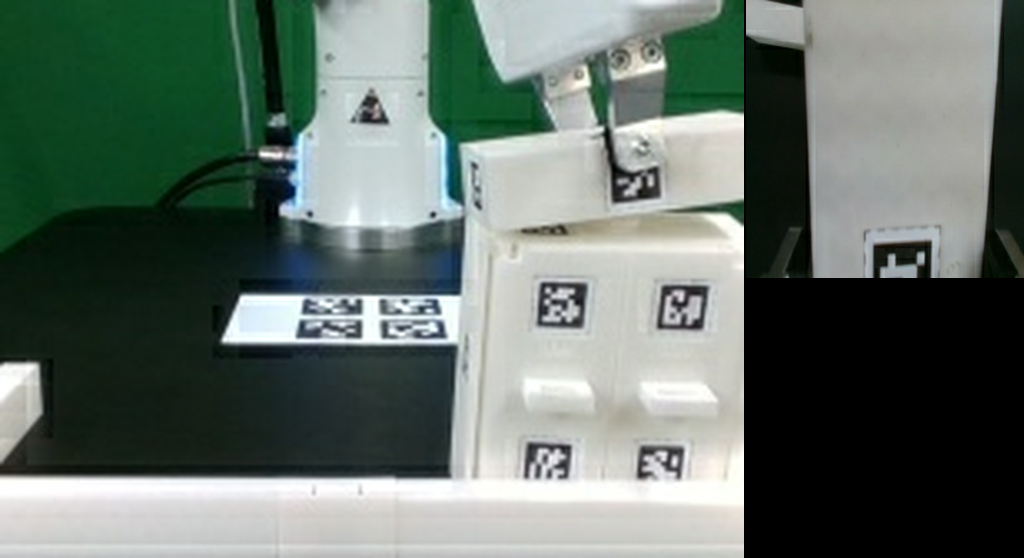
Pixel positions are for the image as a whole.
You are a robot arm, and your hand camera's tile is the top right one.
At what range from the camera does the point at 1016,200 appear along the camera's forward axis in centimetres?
27.0

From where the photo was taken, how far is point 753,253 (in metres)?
0.227

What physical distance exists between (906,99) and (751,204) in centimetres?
23.2

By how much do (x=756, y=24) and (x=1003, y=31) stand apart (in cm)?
28.3

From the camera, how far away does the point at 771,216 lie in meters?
0.228

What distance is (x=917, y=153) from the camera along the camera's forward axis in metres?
0.067

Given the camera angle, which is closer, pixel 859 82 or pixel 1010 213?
pixel 859 82

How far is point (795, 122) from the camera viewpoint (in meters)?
0.226

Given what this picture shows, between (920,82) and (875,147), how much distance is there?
0.019 meters

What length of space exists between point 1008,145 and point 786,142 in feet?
0.920

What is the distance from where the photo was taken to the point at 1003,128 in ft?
0.854

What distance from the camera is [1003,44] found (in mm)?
255

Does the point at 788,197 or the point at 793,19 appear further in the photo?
the point at 788,197

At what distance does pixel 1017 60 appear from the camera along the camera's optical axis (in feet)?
0.851

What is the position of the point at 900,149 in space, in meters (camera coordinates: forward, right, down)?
(0.067, 0.005, 0.002)

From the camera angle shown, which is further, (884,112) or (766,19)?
(766,19)

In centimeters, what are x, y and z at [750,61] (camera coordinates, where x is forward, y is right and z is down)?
(21.6, -15.0, -4.7)

